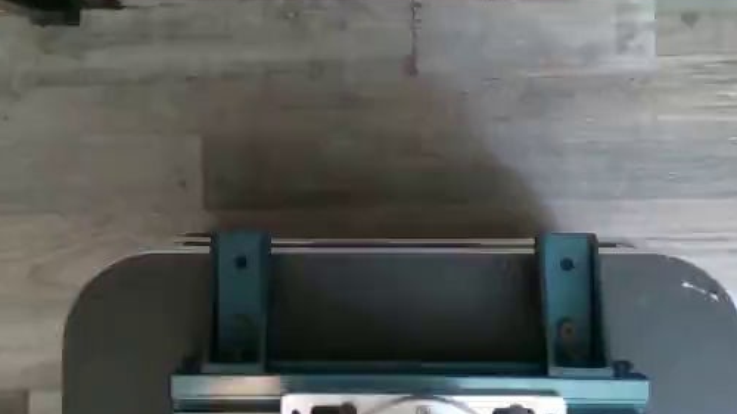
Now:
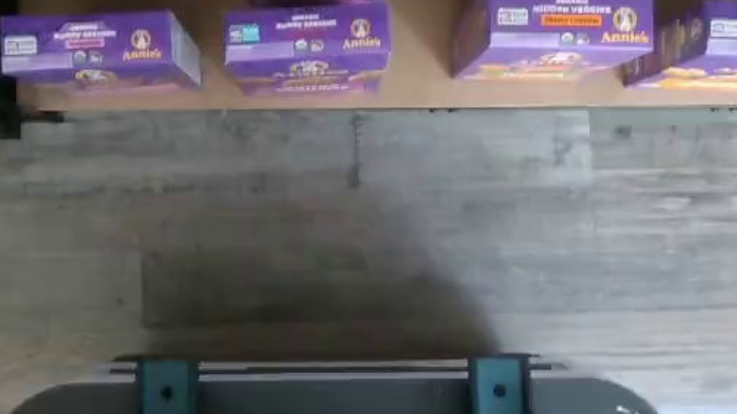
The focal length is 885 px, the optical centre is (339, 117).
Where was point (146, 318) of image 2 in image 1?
[206, 201]
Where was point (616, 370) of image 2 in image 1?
[675, 253]
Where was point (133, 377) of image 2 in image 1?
[207, 249]
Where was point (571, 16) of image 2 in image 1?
out of view
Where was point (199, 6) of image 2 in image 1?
out of view
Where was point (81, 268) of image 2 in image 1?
[144, 152]
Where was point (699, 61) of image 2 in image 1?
out of view
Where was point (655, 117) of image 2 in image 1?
[723, 1]
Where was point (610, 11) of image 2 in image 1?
out of view
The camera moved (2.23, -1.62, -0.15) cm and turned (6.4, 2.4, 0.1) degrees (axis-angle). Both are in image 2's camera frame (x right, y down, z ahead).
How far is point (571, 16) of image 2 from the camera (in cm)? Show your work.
Same point in image 1: out of view, so can't triangulate
Estimated depth ≈ 74.4 cm
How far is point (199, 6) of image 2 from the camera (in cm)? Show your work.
Same point in image 1: out of view, so can't triangulate
Estimated depth ≈ 96.1 cm
